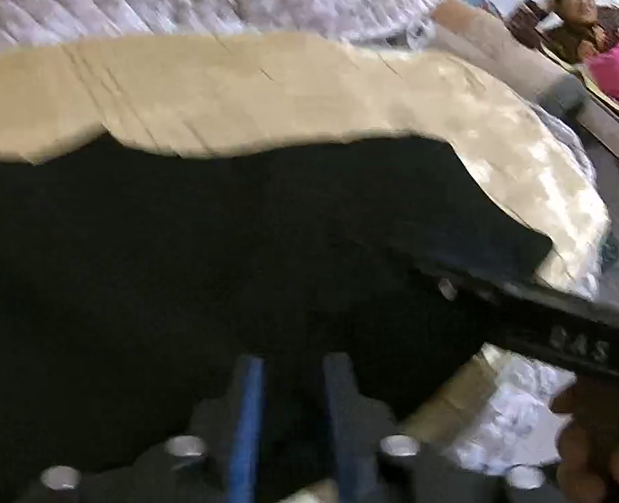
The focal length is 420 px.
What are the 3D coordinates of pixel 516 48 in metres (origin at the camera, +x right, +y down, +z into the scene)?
(0.426, -0.412, 0.697)

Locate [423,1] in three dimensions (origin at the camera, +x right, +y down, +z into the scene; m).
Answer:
(0.250, -0.534, 0.745)

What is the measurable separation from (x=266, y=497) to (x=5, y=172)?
0.21 meters

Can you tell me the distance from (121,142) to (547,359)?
0.25 metres

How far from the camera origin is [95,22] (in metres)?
0.40

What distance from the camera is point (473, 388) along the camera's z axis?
8.68 inches

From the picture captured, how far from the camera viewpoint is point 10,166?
19.0 cm

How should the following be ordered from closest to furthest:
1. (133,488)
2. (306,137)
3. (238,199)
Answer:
(133,488), (238,199), (306,137)

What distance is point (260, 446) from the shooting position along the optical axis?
0.498 feet

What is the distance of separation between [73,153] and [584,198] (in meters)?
0.64

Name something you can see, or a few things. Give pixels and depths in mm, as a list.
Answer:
- seated person (582,15): 1003 mm

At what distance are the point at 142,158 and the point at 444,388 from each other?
223 millimetres

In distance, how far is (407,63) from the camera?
639mm

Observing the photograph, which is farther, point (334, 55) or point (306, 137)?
point (334, 55)

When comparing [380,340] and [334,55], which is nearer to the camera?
[380,340]

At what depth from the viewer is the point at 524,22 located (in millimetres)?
1124

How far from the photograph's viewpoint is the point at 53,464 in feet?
0.37

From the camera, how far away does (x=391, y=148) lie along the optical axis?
328mm
